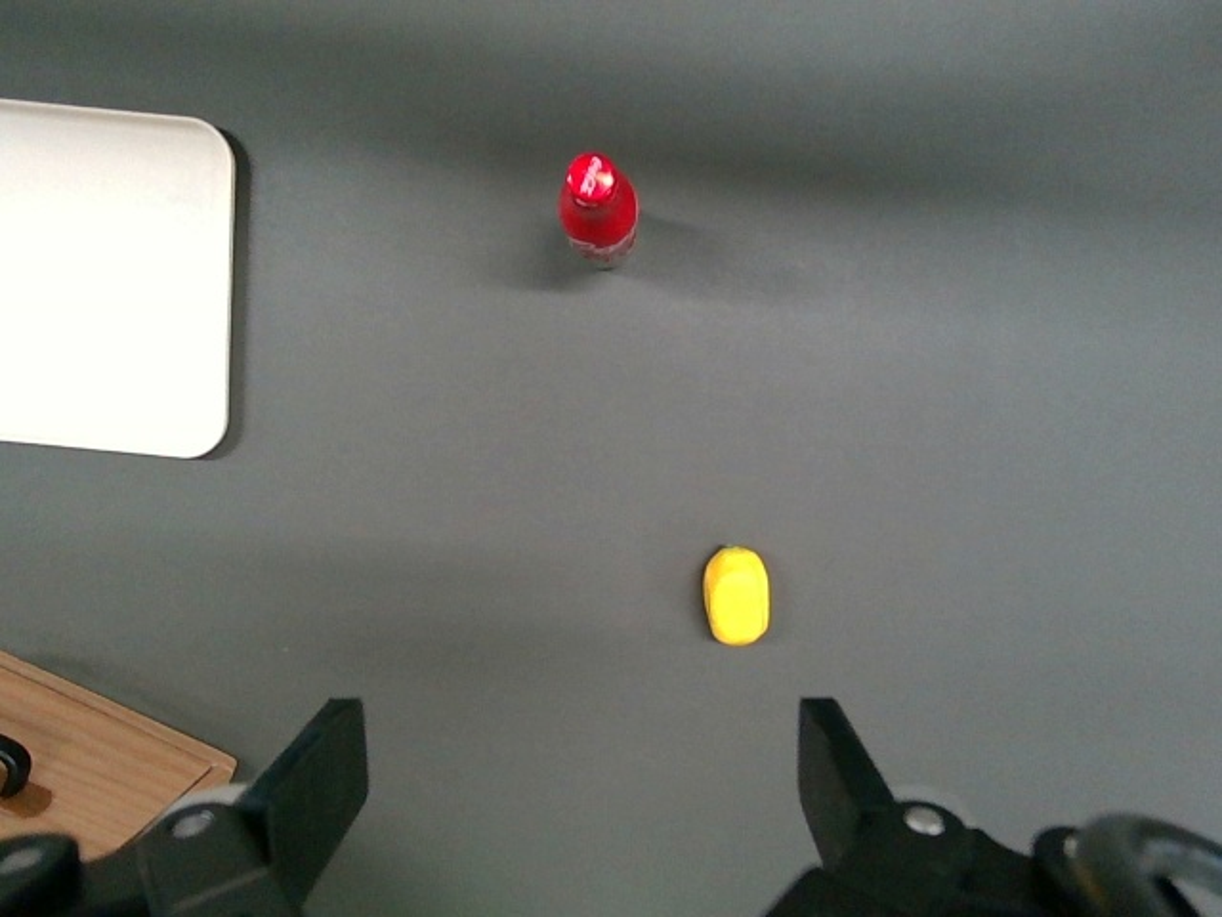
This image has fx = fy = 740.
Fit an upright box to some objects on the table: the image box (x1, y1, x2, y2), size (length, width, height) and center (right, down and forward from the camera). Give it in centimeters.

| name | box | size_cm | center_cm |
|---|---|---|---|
| red bottle | [558, 153, 640, 267] | [4.5, 4.5, 17.2] | [-0.5, -15.3, 49.4] |
| yellow oval object | [703, 546, 769, 646] | [7.4, 4.8, 4.0] | [9.8, 10.6, 58.8] |

